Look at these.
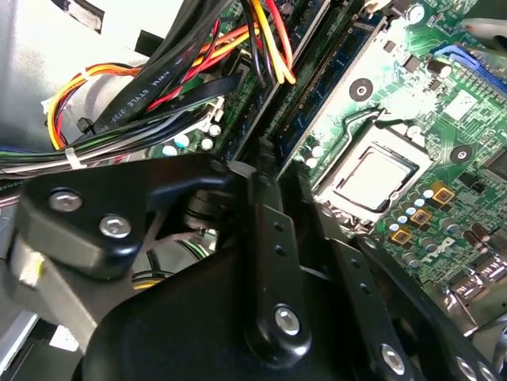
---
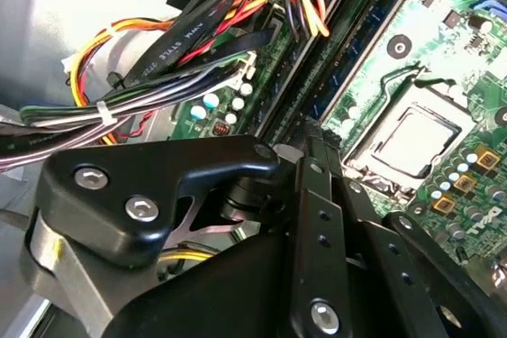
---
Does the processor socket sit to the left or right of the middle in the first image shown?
right
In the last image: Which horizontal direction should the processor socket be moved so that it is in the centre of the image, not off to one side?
left
